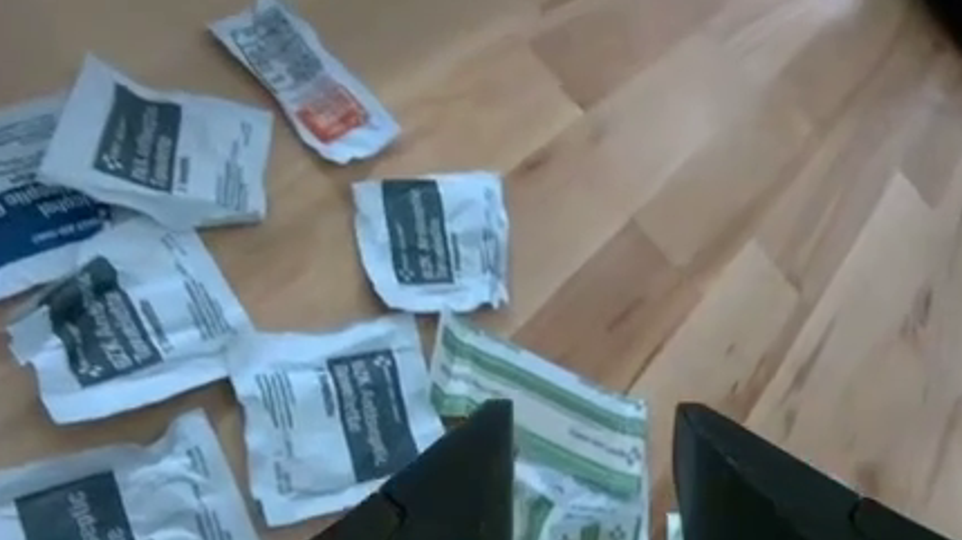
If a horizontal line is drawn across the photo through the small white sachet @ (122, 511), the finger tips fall above it.
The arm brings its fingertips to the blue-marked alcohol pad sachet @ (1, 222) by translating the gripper 14.1 cm left, 1.6 cm up and 7.9 cm forward.
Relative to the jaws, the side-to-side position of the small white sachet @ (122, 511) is 10.5 cm left.
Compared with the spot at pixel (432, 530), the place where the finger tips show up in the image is higher.
